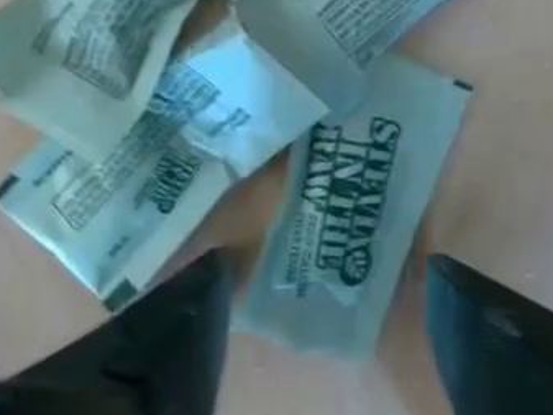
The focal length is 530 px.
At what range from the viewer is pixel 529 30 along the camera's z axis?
100 mm

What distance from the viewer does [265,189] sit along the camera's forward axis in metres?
0.101

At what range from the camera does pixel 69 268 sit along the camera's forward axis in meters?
0.099

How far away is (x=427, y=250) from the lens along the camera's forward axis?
0.347ft

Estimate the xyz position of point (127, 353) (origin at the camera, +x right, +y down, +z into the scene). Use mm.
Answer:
(-18, 18, 66)

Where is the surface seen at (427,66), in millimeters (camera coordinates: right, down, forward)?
(29, -27, 99)

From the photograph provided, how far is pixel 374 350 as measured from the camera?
0.355ft

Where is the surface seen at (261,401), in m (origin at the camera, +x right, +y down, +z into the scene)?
(-0.003, 0.039, 0.108)

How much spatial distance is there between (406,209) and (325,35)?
3.6cm

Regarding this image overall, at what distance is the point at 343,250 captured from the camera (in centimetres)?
10.1

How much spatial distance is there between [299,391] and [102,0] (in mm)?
82

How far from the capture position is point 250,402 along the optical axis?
4.25 inches

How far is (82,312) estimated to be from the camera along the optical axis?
0.103m

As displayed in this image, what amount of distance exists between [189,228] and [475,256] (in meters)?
0.057

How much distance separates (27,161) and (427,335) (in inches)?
3.30

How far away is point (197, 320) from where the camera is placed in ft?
0.270

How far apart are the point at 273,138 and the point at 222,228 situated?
20mm
